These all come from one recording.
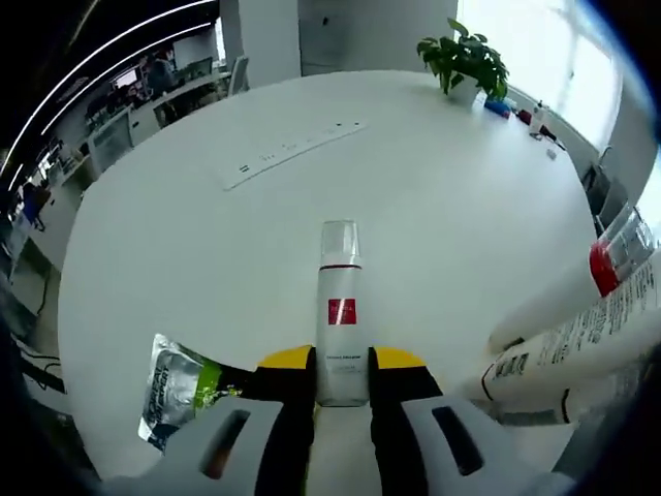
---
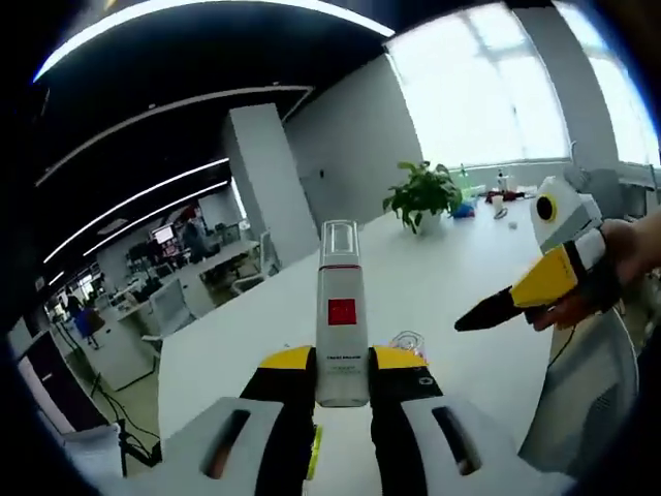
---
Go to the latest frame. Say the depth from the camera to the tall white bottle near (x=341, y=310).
4.3 inches from the camera.
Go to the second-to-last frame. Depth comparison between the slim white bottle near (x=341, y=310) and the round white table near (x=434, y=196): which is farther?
The round white table is further.
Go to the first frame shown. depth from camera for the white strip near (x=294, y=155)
Looks like 11.8 inches.
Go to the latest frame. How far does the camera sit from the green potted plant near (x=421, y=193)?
Close to 35.3 inches.
